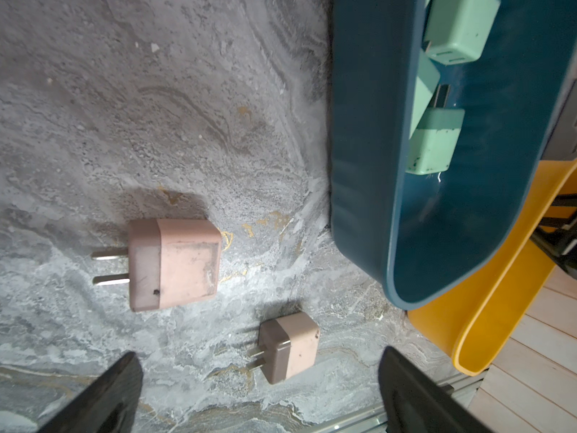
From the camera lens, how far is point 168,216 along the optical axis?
132 millimetres

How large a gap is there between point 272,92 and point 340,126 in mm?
47

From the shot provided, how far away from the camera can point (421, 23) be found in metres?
0.103

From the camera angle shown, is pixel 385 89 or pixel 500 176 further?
pixel 500 176

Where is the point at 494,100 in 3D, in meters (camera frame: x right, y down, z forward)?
(0.158, -0.084, 0.210)

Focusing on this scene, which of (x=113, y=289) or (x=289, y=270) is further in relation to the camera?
(x=289, y=270)

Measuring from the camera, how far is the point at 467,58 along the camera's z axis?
0.624 feet

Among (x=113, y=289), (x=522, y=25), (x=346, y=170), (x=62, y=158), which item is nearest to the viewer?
(x=62, y=158)

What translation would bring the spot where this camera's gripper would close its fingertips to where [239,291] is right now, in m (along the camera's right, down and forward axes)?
(-0.025, 0.000, 0.082)

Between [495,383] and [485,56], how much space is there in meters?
0.779

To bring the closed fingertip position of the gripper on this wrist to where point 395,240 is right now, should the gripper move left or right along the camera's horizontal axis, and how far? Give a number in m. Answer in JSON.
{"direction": "right", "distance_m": 0.068}

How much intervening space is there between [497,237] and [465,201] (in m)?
0.037

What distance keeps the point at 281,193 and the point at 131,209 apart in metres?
0.093

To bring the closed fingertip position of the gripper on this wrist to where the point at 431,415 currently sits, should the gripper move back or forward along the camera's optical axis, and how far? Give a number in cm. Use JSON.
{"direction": "back", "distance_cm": 2.4}

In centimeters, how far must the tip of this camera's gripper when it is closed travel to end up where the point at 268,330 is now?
10.0

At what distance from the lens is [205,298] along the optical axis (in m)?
0.133

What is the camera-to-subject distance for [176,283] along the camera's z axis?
0.389ft

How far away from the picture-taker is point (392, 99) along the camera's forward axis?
0.118 metres

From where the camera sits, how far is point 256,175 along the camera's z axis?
15.5cm

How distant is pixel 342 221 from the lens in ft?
0.584

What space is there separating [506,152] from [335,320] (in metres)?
0.194

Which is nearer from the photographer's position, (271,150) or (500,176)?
(271,150)

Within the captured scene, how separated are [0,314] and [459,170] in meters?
0.335

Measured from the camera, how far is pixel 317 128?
0.170m

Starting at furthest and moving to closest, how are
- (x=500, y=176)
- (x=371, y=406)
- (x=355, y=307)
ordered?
(x=371, y=406) → (x=355, y=307) → (x=500, y=176)

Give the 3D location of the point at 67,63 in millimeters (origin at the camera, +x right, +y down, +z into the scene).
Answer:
(-93, -60, 92)

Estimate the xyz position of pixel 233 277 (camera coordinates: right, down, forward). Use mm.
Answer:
(-40, 41, 169)
